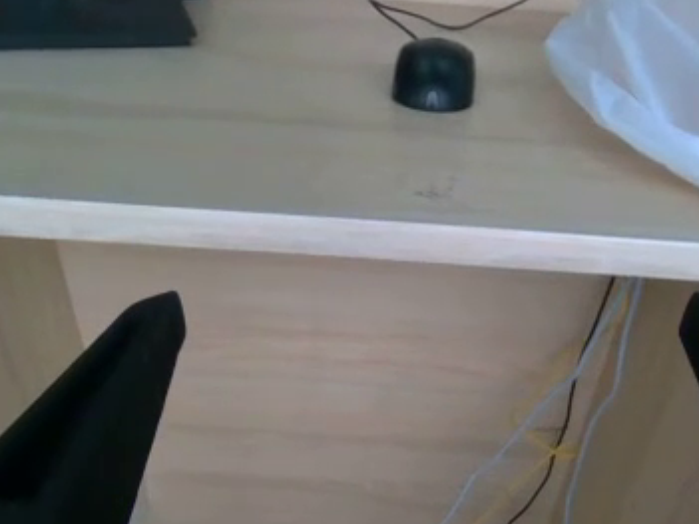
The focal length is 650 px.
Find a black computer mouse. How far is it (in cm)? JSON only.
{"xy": [433, 88], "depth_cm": 36.7}
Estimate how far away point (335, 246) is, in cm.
25.4
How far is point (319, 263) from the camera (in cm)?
78.5
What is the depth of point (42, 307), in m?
0.73
